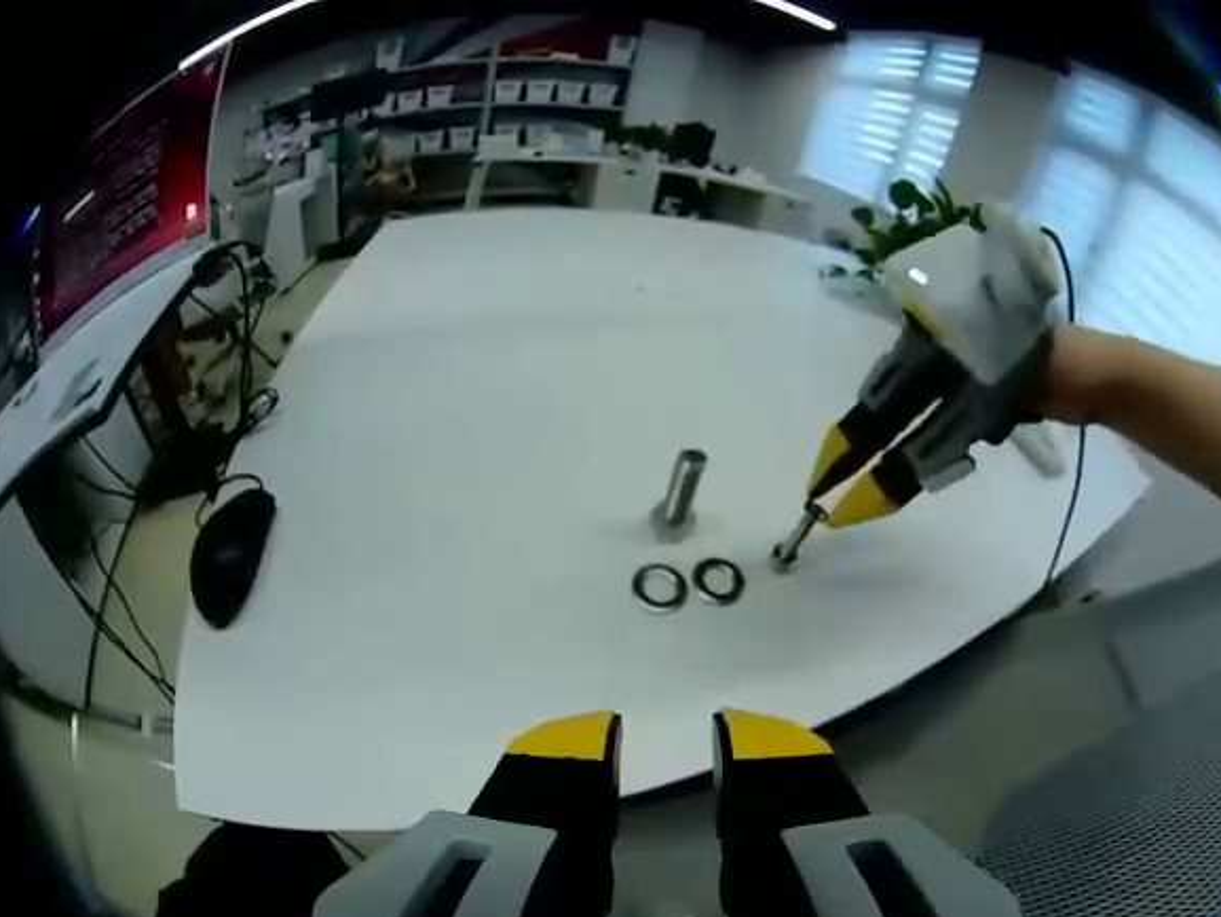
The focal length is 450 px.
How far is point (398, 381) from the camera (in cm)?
38.4
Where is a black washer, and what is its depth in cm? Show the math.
Pixel: (647, 571)
Endpoints: (632, 587), (687, 587)
Size in pixels = 687 - 632 = 55 px
Actual size ≈ 3.6 cm
Depth = focal length · actual size / size in pixels = 450 · 3.6 / 55 = 29.5 cm
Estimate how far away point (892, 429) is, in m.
0.243
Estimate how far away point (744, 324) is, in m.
0.593
